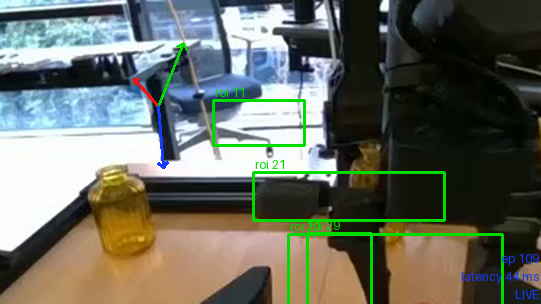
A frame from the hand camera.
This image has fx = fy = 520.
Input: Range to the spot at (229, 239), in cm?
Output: 61 cm
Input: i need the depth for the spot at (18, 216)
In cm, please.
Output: 270 cm
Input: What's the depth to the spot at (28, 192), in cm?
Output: 296 cm
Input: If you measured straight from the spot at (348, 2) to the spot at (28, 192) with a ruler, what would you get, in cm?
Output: 282 cm
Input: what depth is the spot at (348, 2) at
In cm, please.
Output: 54 cm
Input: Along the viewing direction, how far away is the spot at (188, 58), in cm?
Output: 242 cm
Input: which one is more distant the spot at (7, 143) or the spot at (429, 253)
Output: the spot at (7, 143)
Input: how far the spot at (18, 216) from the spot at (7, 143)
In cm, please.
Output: 123 cm
